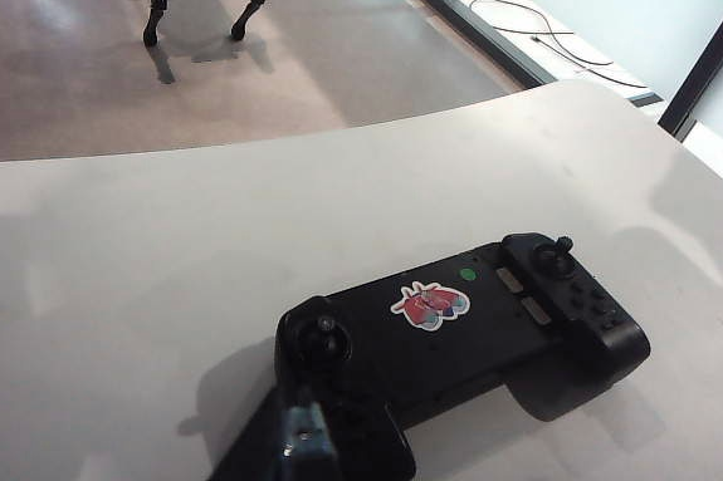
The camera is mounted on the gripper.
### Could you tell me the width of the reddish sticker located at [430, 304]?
~0.036 m

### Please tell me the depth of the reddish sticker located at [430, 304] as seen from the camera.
~0.351 m

